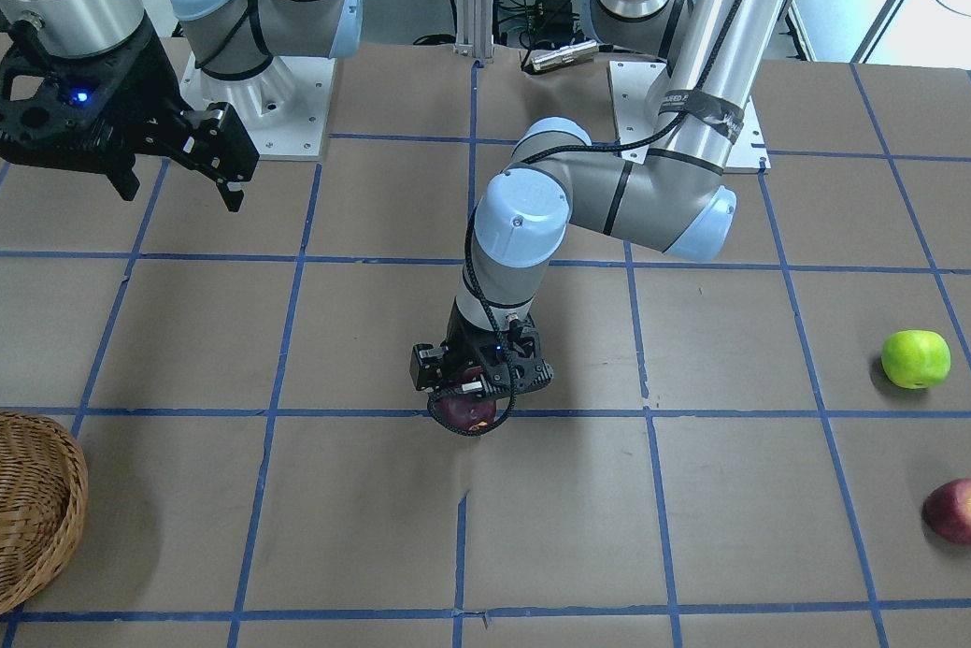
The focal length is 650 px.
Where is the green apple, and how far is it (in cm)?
(915, 360), 84.6 cm
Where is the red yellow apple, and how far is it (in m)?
(966, 511), 0.759 m
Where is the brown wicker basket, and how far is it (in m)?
(3, 494), 0.757 m
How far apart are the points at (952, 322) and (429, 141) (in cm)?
85.3
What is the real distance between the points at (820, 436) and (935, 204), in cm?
50.1
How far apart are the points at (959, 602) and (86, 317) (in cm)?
116.9
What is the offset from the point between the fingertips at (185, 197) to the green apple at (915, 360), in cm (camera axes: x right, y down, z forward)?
80.6, 16.1, 27.7
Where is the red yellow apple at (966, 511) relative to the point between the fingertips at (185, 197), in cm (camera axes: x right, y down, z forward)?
81.3, 33.1, 19.1
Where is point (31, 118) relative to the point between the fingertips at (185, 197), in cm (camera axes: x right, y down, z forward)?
-0.2, -1.6, -17.7
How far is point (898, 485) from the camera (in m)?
0.833
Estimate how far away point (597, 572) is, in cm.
76.5
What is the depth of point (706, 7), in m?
0.589
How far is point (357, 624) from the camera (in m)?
0.721
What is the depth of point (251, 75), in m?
0.995
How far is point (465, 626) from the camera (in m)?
0.727
